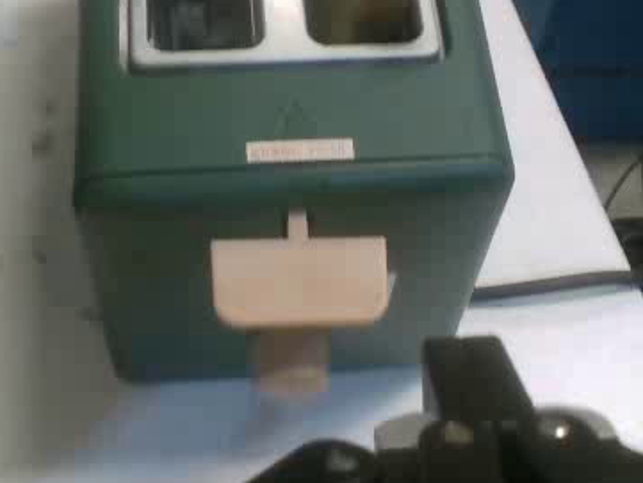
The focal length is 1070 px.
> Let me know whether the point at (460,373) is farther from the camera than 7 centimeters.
yes
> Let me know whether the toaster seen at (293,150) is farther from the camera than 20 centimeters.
yes
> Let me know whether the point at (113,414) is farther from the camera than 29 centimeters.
yes
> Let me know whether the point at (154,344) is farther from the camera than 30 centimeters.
yes
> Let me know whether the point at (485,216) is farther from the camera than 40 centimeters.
no
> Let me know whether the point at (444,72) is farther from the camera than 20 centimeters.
yes
